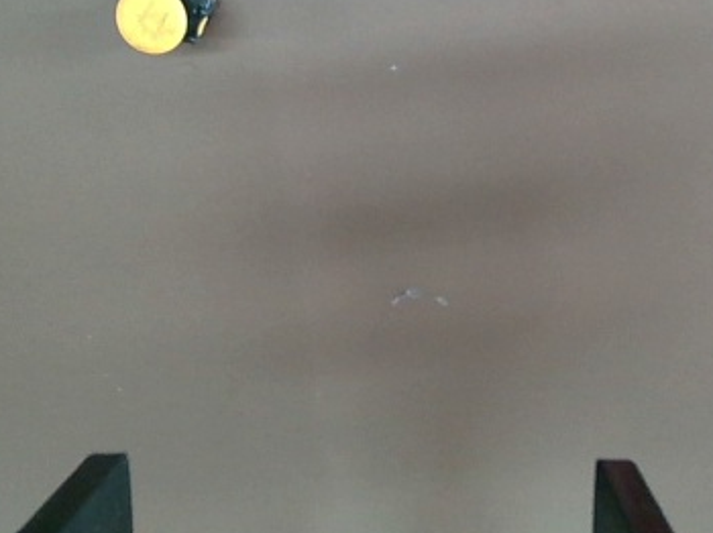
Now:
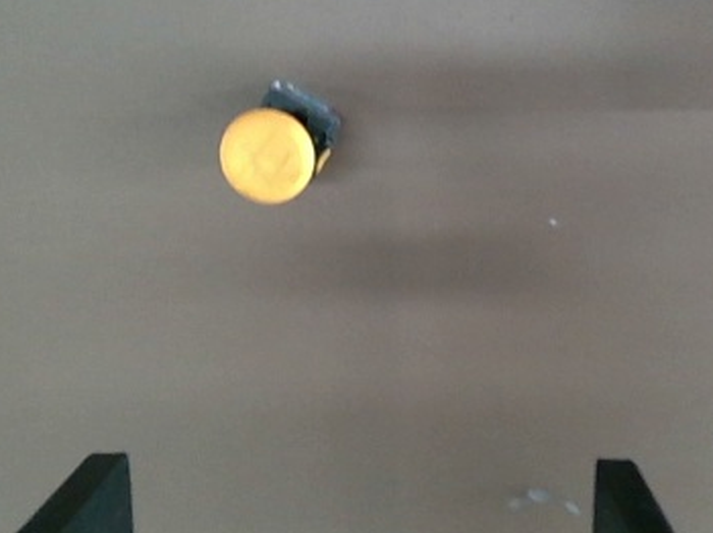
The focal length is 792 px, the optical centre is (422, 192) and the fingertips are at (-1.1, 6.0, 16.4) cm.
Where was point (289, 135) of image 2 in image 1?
[166, 0]
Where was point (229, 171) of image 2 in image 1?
[124, 32]
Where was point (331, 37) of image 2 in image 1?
out of view
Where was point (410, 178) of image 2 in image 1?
[276, 43]
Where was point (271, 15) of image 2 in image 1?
out of view
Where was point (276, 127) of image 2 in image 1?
out of view
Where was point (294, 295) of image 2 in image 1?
[198, 146]
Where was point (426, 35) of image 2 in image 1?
out of view
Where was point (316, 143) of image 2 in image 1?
[193, 10]
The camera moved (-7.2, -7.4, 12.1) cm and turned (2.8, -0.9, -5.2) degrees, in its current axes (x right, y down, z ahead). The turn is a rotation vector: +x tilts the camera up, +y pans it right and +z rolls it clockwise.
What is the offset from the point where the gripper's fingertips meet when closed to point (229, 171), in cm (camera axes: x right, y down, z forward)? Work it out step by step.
Same point in image 1: (124, 32)
Lens distortion: small
Without the rotation = (124, 32) rotated by (-2.8, 0.9, 5.2) degrees = (155, 47)
Parallax in y = 47 − 171 = -124 px
Pixels from centre = 47 − 192 = -145 px
Depth = (focal length × move down − pixels from centre × move ahead) ÷ parallax = (792 × (-7.4) − (-145) × 12.1) ÷ (-124) = (-5860.8 − (-1754.5)) ÷ (-124) = -4106.3 ÷ (-124) = 33.1 cm
Right of the camera = (x − centre x) × depth ÷ focal length = (229 − 422) × 33.1 ÷ 792 = -8.1 cm
Down from the camera = (y − centre y) × depth ÷ focal length = (171 − 192) × 33.1 ÷ 792 = -0.9 cm
Offset = (right, down, depth) − fingertips = (-8.1, -0.9, 33.1) − (-1.1, 6.0, 16.4) = (-7.0, -6.9, 16.7) cm
If I closed now, would that point be between the fingertips? no
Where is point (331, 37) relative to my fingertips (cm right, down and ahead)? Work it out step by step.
Same point in image 1: out of view, so can't triangulate
Estimated depth ≈ 38.4 cm
Right of the camera = (x − centre x) × depth ÷ focal length = (331 − 422) × 38.4 ÷ 792 = -4.4 cm
Down from the camera = (y − centre y) × depth ÷ focal length = (37 − 192) × 38.4 ÷ 792 = -7.5 cm
Offset = (right, down, depth) − fingertips = (-4.4, -7.5, 38.4) − (-1.1, 6.0, 16.4) = (-3.3, -13.5, 22.0) cm
If I closed now, would that point be between the fingertips? no
